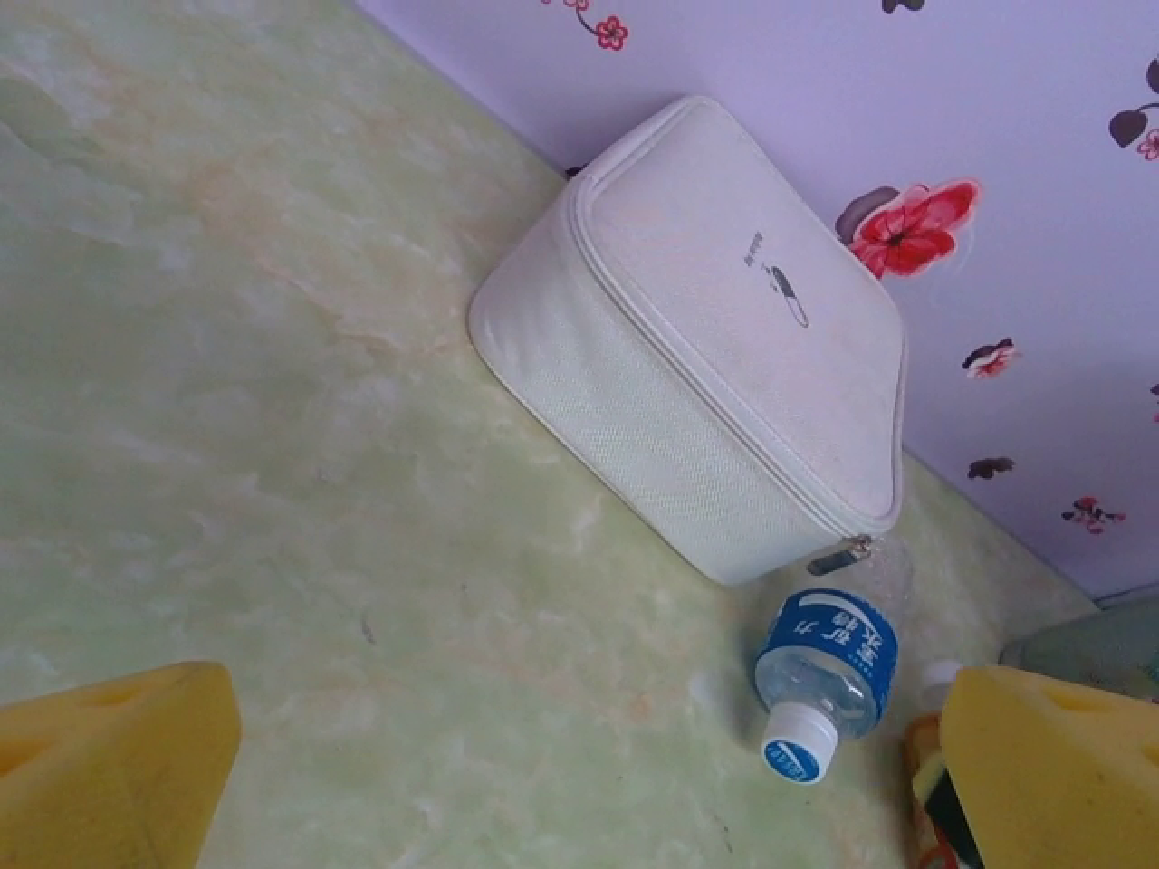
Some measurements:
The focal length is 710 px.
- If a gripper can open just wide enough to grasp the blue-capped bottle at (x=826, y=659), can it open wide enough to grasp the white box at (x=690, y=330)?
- no
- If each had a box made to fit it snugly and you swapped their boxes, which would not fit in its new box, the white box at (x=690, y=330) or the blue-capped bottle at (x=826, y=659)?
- the white box
